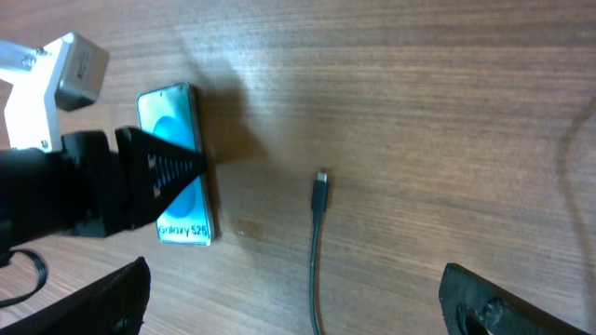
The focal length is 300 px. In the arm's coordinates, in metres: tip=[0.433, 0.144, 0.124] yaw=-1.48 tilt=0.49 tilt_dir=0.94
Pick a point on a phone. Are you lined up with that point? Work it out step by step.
Phone: pixel (166, 105)
Going straight down, the gripper lands at: (365, 196)
Gap right in the picture ≈ -0.177 m
Gap up in the picture ≈ 0.069 m
Picture right, in the arm's axes = (cos(yaw), sin(yaw)) = (cos(-1.48), sin(-1.48)) = (0.091, -0.996)
Picture up, in the arm's axes = (-sin(yaw), cos(yaw)) = (0.996, 0.091)
Move = gap right * picture right + gap up * picture up = -0.177 * (0.091, -0.996) + 0.069 * (0.996, 0.091) = (0.053, 0.183) m
Goal = tip + move = (0.433, 0.144) + (0.053, 0.183) = (0.486, 0.327) m
Length of the move = sqrt(0.053^2 + 0.183^2) = 0.191 m
Lined up (within 0.02 m)? 0.191 >= 0.02, so no
